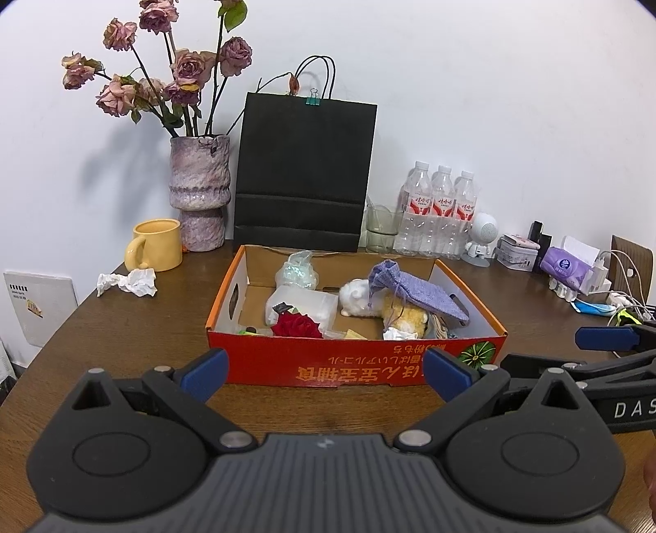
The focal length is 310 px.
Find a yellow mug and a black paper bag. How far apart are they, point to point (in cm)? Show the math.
Yellow mug: at (158, 245), depth ≈ 48.0 cm
Black paper bag: at (306, 181), depth ≈ 55.6 cm
Gap across the image ≈ 28.5 cm
Depth gap = 55.6 - 48.0 = 7.6 cm
Distance = sqrt(gap across the image^2 + depth gap^2) = sqrt(28.5^2 + 7.6^2) = 29.5 cm
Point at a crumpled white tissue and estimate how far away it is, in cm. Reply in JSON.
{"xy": [129, 282], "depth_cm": 42.6}
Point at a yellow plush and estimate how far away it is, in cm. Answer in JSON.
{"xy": [408, 318], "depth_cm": 36.9}
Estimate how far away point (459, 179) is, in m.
0.665
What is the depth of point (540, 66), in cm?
54.2
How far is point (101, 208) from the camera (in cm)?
62.9
